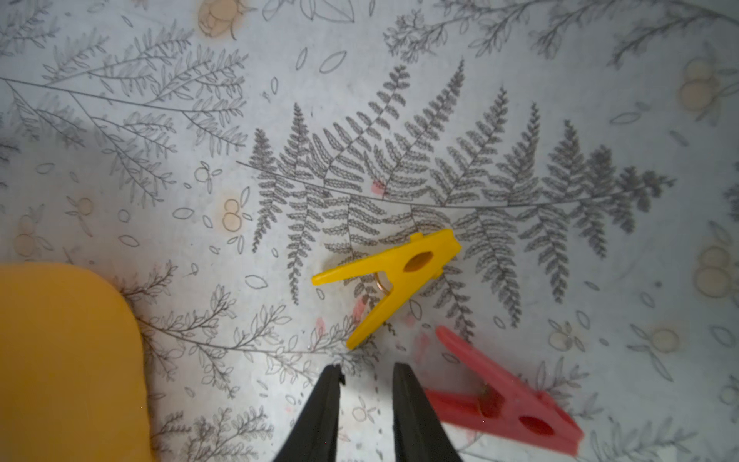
Getting the fingertips onto the yellow clothespin at <395, 276> requires moving 10 millimetres right, 33 millimetres up and 14 millimetres forward.
To aim the arm at the red clothespin at <504, 400>, jog it 47 millimetres right and 1 millimetre down.
